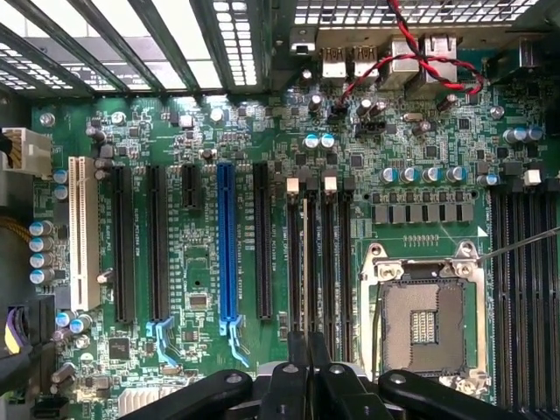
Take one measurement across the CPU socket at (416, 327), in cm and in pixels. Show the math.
Actual size ≈ 5.0 cm
Edge pixels: (381, 327), (463, 327)
Apparent size = 463 − 381 = 82 px
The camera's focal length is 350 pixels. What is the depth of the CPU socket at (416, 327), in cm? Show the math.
Distance = focal length × actual size ÷ apparent size = 350 × 5.0 ÷ 82 = 21.3 cm
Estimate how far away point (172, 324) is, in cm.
20.4
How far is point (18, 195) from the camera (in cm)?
19.7
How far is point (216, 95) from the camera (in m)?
0.207
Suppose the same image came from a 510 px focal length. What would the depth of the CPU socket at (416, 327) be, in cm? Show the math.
Distance = focal length × actual size ÷ apparent size = 510 × 5.0 ÷ 82 = 31.1 cm
